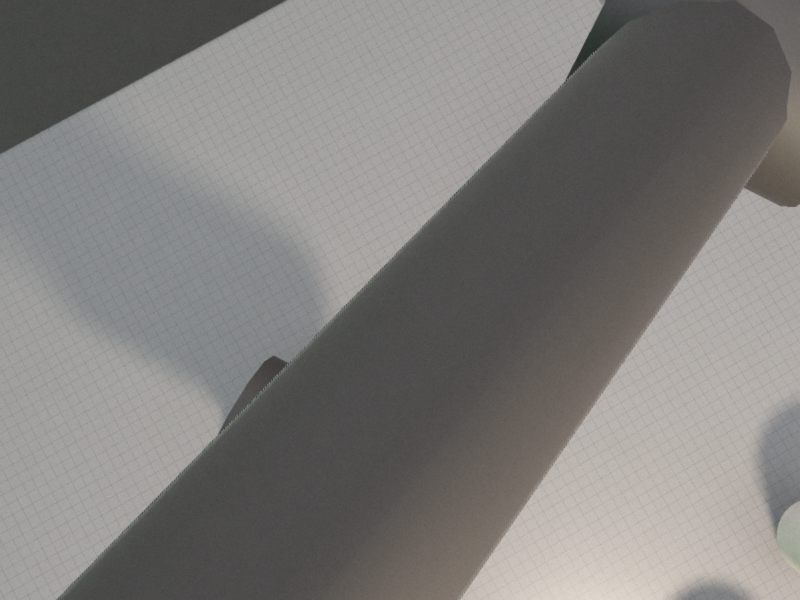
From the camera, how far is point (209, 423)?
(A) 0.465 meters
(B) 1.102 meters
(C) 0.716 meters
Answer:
(C) 0.716 meters
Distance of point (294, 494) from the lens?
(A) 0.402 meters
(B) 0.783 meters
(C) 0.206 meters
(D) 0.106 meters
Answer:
(C) 0.206 meters
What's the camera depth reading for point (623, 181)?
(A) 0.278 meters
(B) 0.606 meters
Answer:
(A) 0.278 meters
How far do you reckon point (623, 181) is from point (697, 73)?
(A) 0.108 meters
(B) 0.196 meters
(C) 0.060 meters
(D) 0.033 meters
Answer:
(C) 0.060 meters
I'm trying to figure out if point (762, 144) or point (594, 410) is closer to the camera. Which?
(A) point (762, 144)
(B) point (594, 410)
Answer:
(A) point (762, 144)
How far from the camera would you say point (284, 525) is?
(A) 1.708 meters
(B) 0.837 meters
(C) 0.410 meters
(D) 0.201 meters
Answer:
(D) 0.201 meters
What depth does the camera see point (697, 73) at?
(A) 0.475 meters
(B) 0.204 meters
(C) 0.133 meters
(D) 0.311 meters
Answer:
(D) 0.311 meters
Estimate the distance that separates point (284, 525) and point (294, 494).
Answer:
0.008 meters
